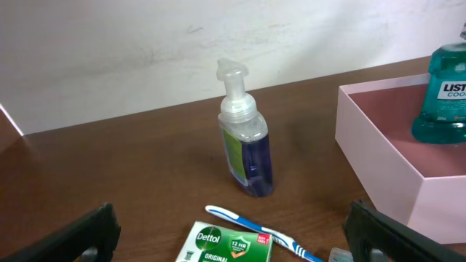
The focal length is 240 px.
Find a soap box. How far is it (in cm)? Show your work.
Position in the image: (217, 244)
Opposite edges: (186, 241), (272, 241)
Span in the image = 272 - 186 = 86 px
Actual span ≈ 8.8 cm
Distance from the camera = focal length × actual span / span in the image = 240 × 8.8 / 86 = 24.6 cm
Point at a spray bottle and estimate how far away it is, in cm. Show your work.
Position in the image: (242, 121)
Opposite edges: (221, 132), (265, 122)
Span in the image = √((265 - 221)² + (132 - 122)²) = 45 px
Actual span ≈ 5.1 cm
Distance from the camera = focal length × actual span / span in the image = 240 × 5.1 / 45 = 27.2 cm
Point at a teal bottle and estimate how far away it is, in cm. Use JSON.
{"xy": [439, 126], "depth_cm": 32.0}
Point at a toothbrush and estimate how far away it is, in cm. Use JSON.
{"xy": [217, 211], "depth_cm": 29.6}
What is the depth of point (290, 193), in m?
0.314
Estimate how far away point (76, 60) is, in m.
0.553
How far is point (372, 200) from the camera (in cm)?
27.6
